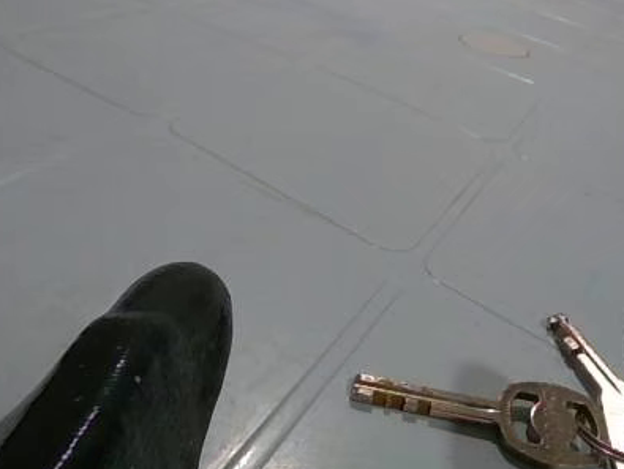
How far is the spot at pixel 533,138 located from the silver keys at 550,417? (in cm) 17.9 centimeters
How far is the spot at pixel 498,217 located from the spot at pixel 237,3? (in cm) 26.6 centimeters
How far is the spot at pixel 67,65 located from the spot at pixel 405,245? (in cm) 17.3 centimeters
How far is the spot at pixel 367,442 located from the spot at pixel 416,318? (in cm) 4.4 centimeters
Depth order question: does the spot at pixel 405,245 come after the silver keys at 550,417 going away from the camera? yep
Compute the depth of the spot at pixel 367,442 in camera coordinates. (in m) 0.126 meters
